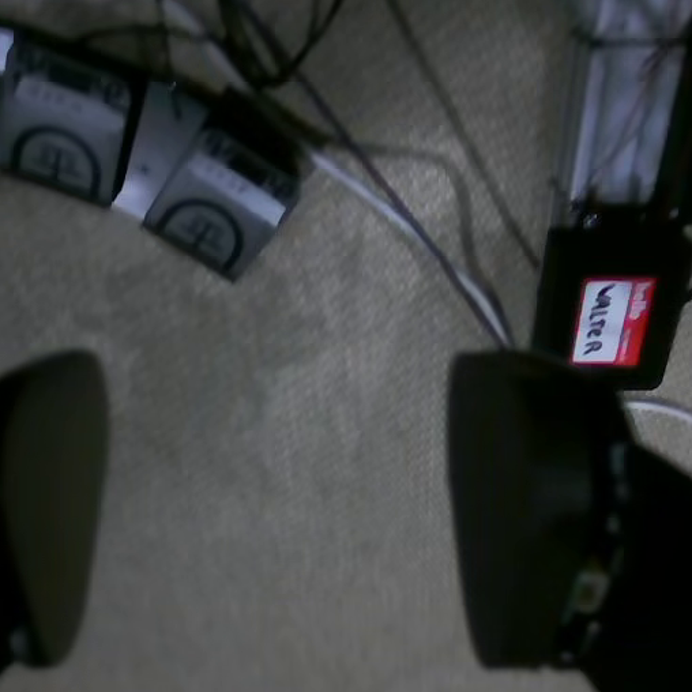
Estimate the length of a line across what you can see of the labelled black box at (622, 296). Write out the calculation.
Physical size ≈ 9.2 cm
Endpoints: (541, 278), (682, 310)
Apparent size = √((682 - 541)² + (310 - 278)²) = 145 px
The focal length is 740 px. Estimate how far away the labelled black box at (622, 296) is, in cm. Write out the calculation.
Distance = focal length · physical size / apparent size = 740 · 9.2 / 145 = 47.0 cm
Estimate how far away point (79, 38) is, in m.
0.480
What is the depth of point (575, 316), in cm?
48.0
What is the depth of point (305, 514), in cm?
68.5
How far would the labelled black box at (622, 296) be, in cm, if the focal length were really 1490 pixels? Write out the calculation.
Distance = focal length · physical size / apparent size = 1490 · 9.2 / 145 = 94.5 cm
